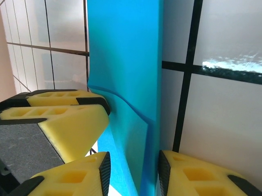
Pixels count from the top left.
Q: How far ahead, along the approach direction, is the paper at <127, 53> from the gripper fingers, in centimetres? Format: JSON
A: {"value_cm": 3.1}
